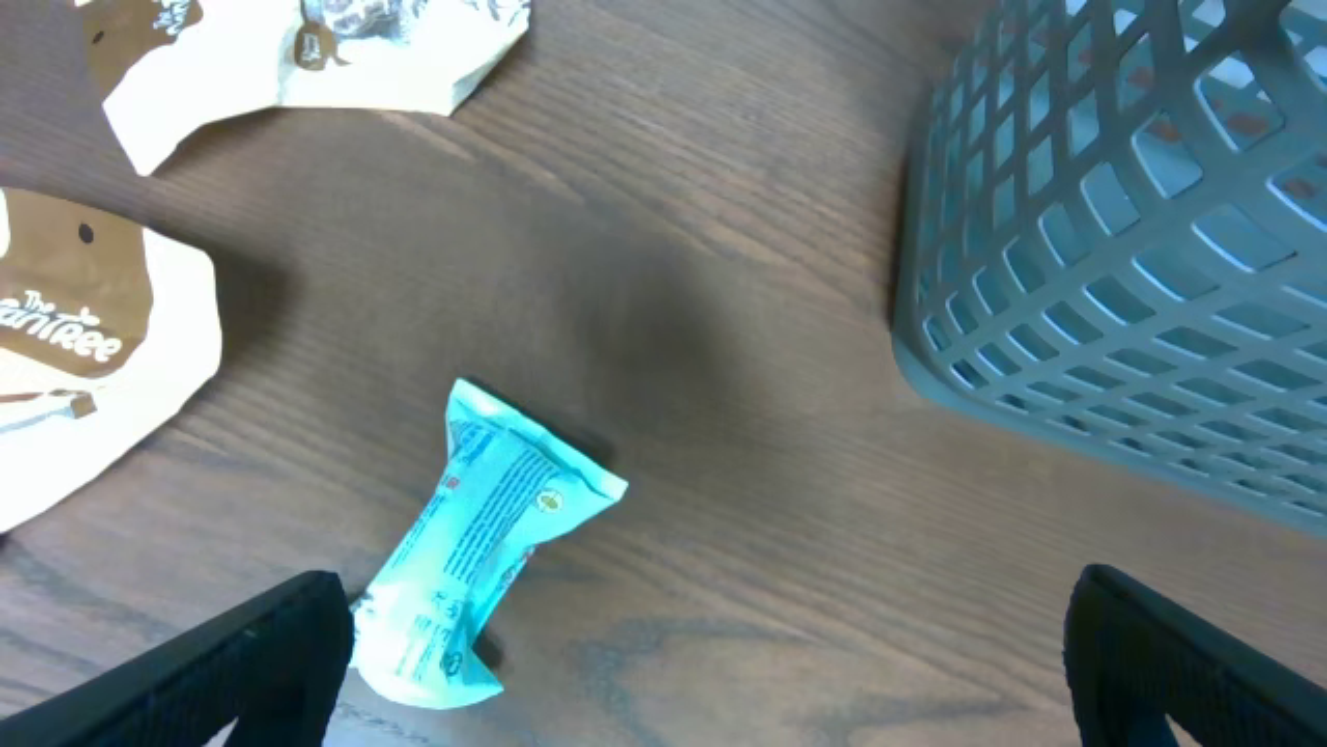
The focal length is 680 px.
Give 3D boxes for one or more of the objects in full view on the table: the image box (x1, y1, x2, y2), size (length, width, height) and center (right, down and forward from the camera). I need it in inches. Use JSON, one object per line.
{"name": "light blue packet", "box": [350, 380, 626, 710], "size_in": [4.4, 3.1, 1.8], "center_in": [-3.0, 2.6, 10.4]}

